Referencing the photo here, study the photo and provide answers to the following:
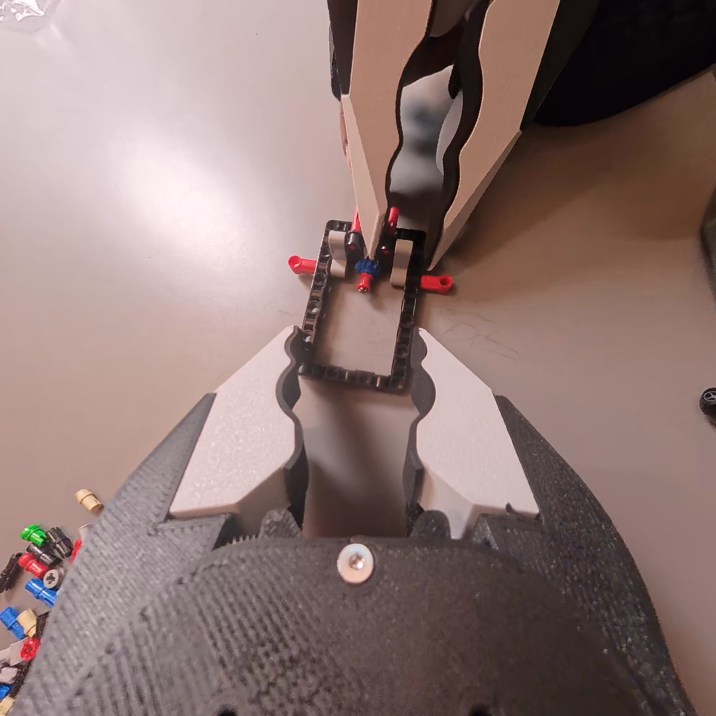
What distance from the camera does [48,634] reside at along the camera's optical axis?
0.045m

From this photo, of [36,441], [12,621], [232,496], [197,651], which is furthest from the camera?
[36,441]

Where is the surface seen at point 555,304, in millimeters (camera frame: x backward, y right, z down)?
(-153, 100, -27)

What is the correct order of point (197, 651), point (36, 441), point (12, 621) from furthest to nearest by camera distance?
point (36, 441) → point (12, 621) → point (197, 651)

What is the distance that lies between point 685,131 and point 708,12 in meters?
0.059

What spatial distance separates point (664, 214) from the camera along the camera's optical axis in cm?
15.8

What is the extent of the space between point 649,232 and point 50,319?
342 millimetres

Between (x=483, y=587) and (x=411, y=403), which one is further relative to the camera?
(x=411, y=403)

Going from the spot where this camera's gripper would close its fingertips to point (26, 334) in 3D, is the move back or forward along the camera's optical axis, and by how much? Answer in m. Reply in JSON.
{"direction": "forward", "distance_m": 0.029}

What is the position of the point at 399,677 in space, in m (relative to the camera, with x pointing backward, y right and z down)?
(-0.039, 0.005, 0.042)

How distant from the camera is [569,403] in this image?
5.53 inches

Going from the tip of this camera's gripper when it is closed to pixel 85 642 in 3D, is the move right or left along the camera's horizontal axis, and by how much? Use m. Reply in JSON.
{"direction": "left", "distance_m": 0.040}

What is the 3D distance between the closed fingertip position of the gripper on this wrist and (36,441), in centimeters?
18.5

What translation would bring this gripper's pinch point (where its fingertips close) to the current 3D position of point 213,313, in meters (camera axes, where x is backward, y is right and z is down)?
(-0.020, -0.083, -0.011)

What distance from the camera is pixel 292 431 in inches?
3.13

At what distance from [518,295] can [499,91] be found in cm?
8.6

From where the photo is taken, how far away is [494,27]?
0.105 meters

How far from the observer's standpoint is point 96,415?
0.537 feet

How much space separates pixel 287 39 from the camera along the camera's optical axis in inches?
8.74

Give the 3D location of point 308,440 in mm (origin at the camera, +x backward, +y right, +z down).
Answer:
(-149, -24, 41)

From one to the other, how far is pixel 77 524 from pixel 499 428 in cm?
20.2

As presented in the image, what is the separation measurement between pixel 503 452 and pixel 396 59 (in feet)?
0.447

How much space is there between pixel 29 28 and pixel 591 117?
1.476 ft

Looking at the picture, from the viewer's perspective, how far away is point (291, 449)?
75 millimetres

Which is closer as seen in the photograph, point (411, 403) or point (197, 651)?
point (197, 651)

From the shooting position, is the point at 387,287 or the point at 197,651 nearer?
the point at 197,651

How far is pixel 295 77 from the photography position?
0.212m
